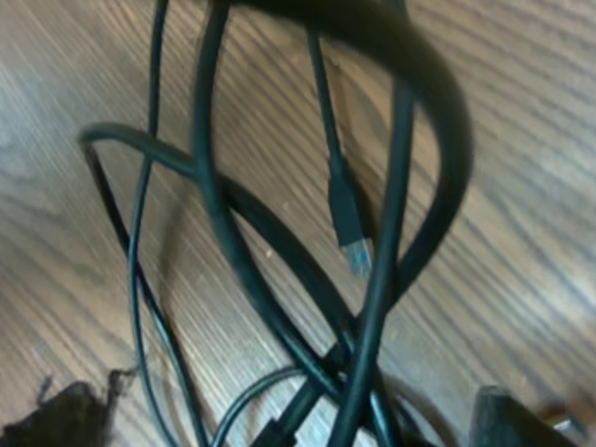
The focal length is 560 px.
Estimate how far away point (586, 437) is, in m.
0.18
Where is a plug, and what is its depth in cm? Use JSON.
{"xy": [347, 202], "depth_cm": 22.8}
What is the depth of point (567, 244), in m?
0.19
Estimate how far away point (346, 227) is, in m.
0.23
